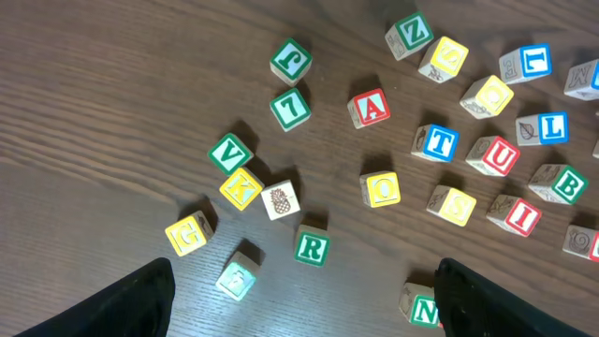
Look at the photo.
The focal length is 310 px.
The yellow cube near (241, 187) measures 3.3 cm across.
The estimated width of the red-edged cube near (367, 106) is 3.6 cm.
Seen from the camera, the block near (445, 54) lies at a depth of 29.3 cm.
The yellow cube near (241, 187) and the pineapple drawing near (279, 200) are 3.7 cm apart.
